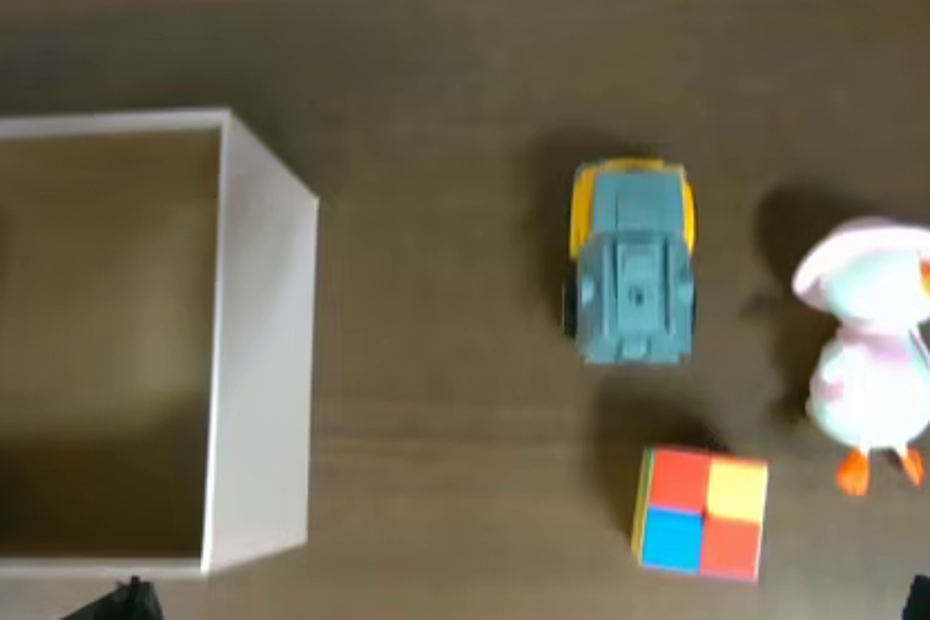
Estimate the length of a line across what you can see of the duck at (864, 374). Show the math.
True size ≈ 13.1 cm
Edge pixels: (855, 493), (876, 218)
Size in the image = √((876 − 855)² + (493 − 218)²) = 276 px
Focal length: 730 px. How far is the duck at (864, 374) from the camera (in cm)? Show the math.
Depth = focal length × true size / size in the image = 730 × 13.1 / 276 = 34.6 cm
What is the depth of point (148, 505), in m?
0.39
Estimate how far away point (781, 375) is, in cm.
37.0
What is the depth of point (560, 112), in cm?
40.1
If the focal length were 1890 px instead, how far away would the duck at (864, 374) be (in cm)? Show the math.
Depth = focal length × true size / size in the image = 1890 × 13.1 / 276 = 89.7 cm
